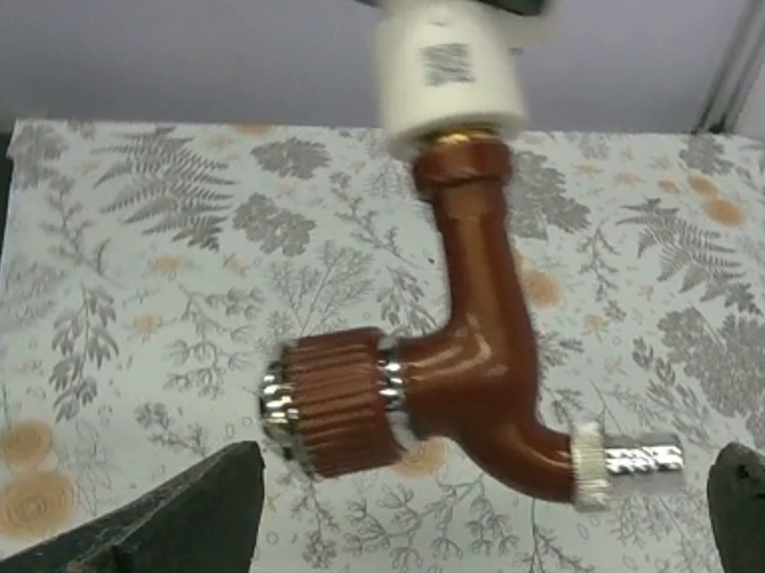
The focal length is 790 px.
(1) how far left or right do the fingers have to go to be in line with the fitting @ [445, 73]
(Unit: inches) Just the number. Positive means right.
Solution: -0.3
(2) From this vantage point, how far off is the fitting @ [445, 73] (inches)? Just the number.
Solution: 7.3
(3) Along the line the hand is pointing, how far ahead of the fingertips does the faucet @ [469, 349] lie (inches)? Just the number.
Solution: 1.9
